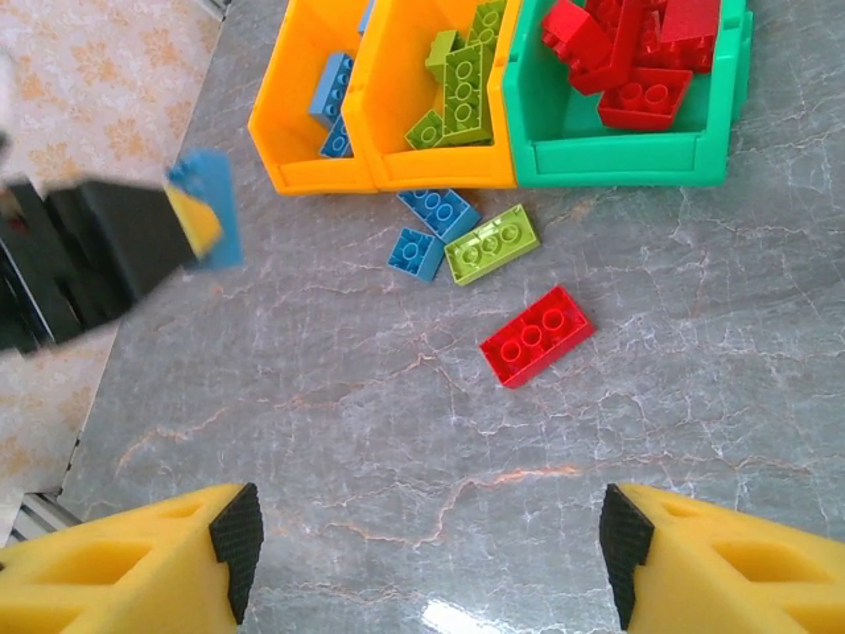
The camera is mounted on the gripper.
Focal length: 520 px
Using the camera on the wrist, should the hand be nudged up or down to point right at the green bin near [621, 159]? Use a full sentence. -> In image space, the end effector points at the green bin after moving up.
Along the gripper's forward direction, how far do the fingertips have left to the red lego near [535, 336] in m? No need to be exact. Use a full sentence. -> Along the gripper's pointing direction, the red lego near [535, 336] lies ahead of the fingertips by 0.21 m.
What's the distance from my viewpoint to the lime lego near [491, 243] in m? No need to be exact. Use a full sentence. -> The image puts the lime lego near [491, 243] at a depth of 0.36 m.
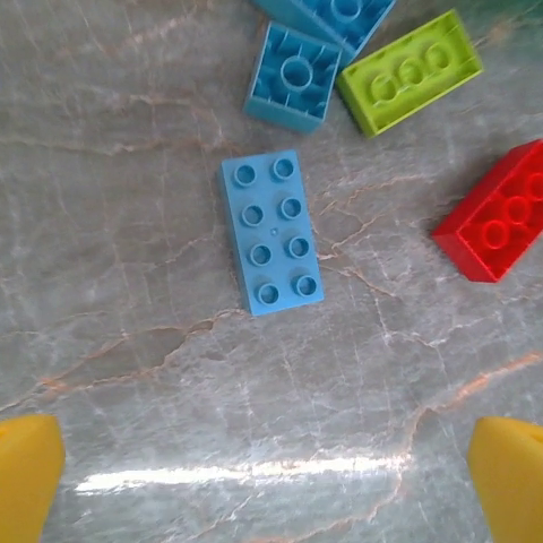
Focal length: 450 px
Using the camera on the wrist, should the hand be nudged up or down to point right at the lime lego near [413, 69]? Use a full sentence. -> In image space, the end effector points at the lime lego near [413, 69] after moving up.
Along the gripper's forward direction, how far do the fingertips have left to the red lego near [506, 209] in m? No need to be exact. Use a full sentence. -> Along the gripper's pointing direction, the red lego near [506, 209] lies ahead of the fingertips by 0.12 m.
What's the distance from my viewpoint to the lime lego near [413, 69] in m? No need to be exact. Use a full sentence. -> The image puts the lime lego near [413, 69] at a depth of 0.20 m.
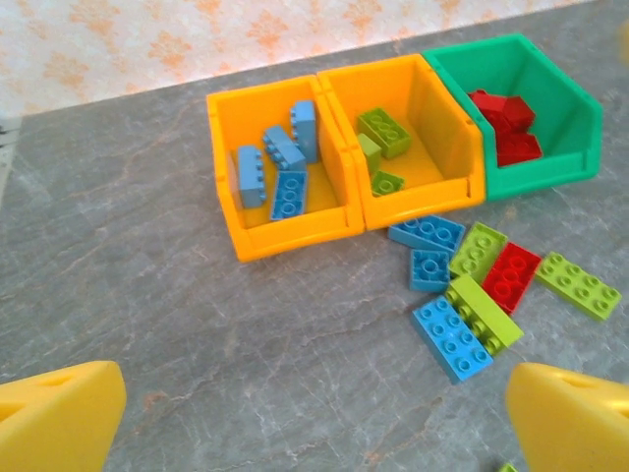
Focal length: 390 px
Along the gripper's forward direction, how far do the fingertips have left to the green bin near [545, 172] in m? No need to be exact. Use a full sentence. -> Along the gripper's pointing direction, the green bin lies ahead of the fingertips by 0.30 m.
